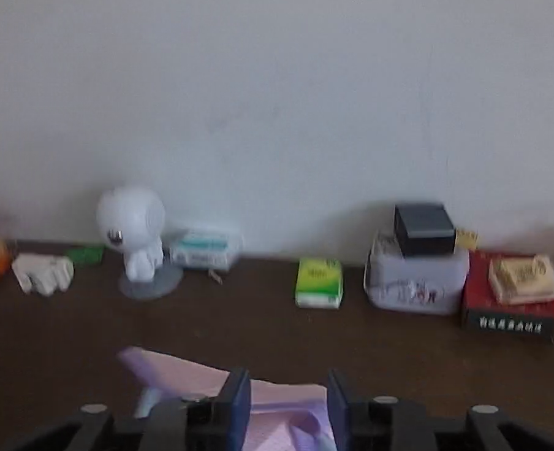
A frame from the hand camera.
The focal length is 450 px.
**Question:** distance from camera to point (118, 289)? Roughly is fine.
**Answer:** 55 cm

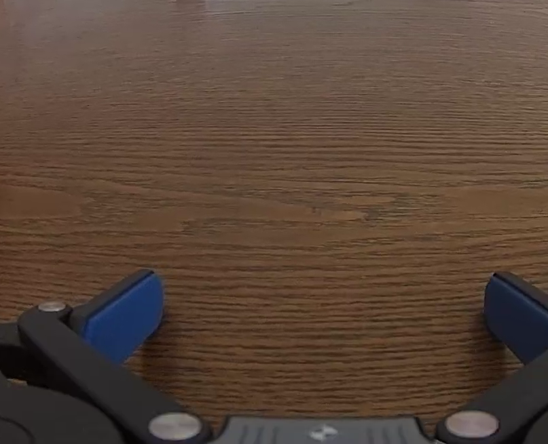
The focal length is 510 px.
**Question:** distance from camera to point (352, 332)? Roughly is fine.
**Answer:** 15 cm

